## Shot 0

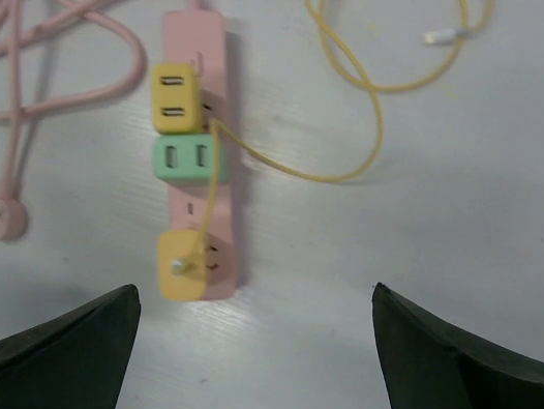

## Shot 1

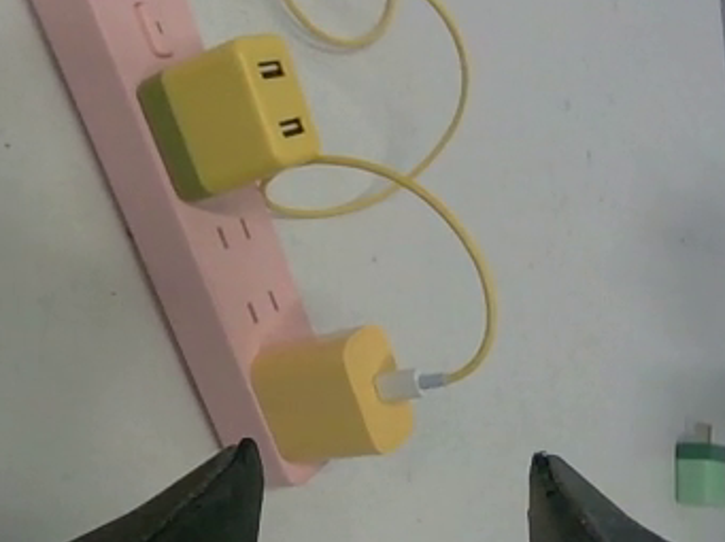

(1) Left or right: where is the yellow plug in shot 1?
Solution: left
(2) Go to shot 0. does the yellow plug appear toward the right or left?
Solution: left
